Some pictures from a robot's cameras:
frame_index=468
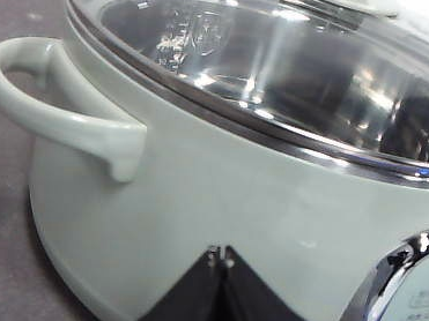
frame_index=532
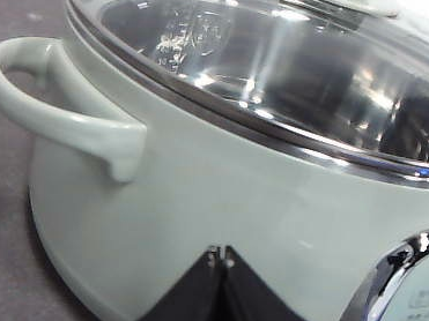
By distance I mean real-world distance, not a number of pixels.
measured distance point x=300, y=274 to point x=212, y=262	8.1 cm
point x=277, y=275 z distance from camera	19.3 cm
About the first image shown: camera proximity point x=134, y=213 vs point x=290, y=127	point x=290, y=127
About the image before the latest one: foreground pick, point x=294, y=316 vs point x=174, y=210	point x=294, y=316
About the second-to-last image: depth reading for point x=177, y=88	17.6 cm
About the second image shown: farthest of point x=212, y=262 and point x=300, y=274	point x=300, y=274
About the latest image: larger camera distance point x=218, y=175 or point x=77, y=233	point x=77, y=233
